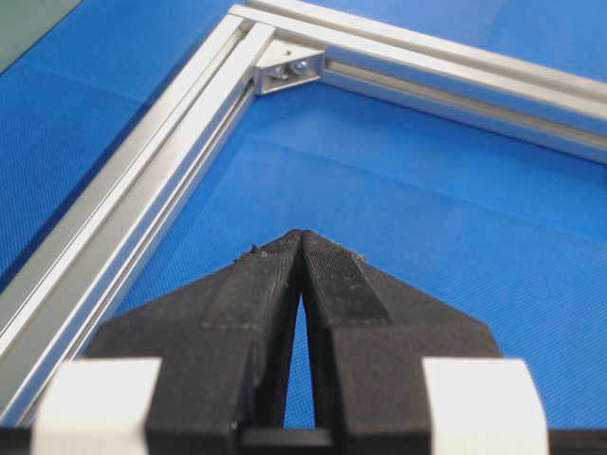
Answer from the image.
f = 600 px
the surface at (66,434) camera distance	6 centimeters.
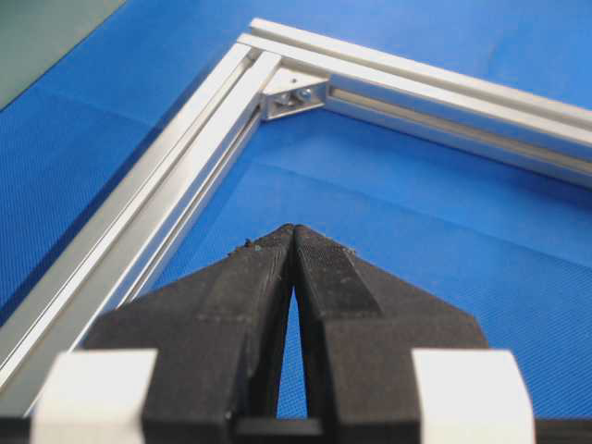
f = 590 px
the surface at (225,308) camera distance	8 centimeters.
